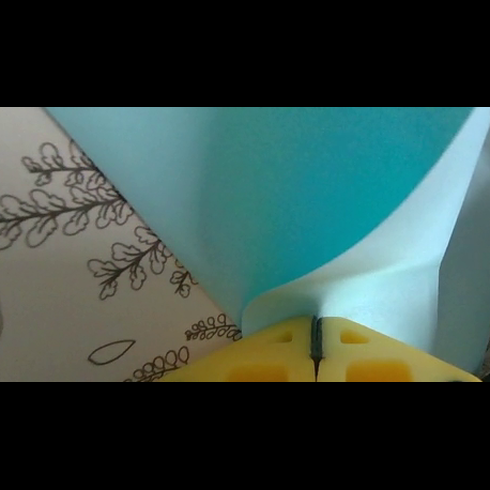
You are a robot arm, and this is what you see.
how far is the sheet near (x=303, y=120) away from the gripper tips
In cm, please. 5.0 cm
